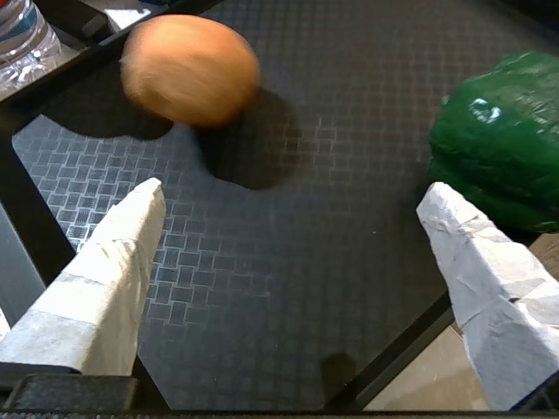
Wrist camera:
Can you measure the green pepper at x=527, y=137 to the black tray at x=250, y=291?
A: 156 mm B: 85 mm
A
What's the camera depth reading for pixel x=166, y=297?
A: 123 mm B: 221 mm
B
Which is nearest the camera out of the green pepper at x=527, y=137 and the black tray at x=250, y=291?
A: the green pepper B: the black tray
A
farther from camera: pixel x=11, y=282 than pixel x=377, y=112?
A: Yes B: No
B
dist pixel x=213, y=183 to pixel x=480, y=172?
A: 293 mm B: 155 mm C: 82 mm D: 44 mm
B
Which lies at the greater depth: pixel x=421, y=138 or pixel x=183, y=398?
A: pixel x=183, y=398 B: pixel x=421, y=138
B
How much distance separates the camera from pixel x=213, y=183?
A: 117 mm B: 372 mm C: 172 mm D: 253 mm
D
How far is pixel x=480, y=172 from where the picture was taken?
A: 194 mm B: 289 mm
A
